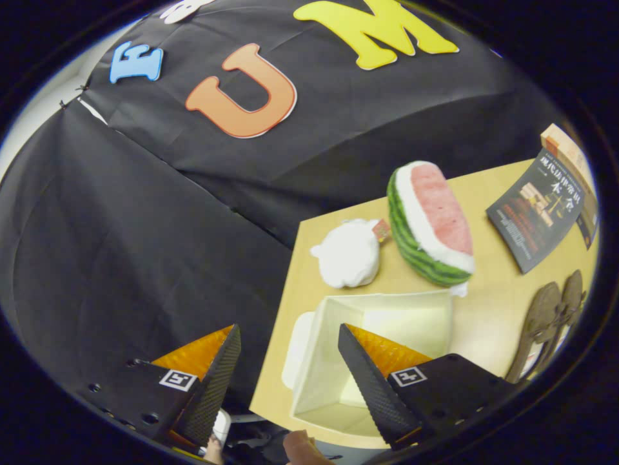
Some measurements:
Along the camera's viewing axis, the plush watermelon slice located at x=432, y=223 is 30.7 centimetres out.
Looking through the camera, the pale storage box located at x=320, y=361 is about 26.4 centimetres away.
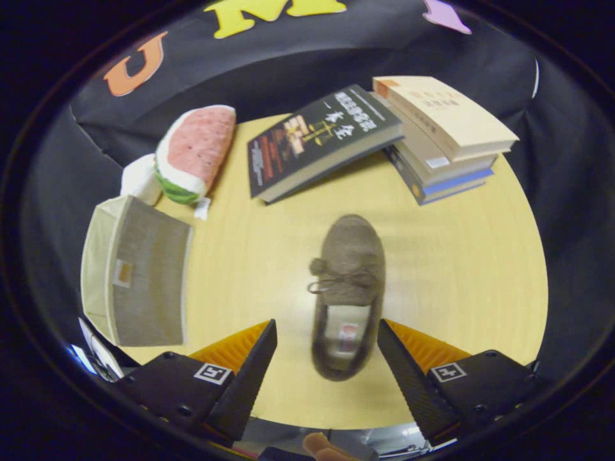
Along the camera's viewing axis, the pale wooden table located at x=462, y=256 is 24.6 centimetres out.
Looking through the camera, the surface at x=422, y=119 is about 23.5 centimetres away.
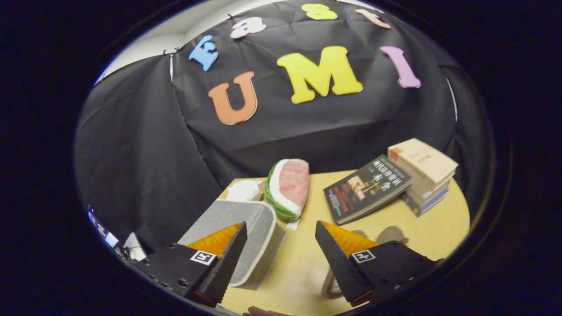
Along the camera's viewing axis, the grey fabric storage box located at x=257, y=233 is 27.0 centimetres out.
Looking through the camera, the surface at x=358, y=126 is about 59.2 centimetres away.
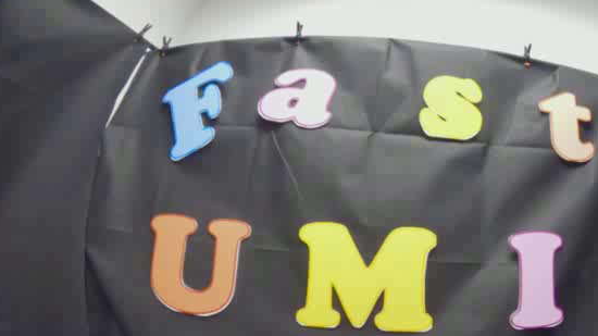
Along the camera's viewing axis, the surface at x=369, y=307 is 79.6 centimetres out.
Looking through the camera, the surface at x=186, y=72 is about 129.7 centimetres away.
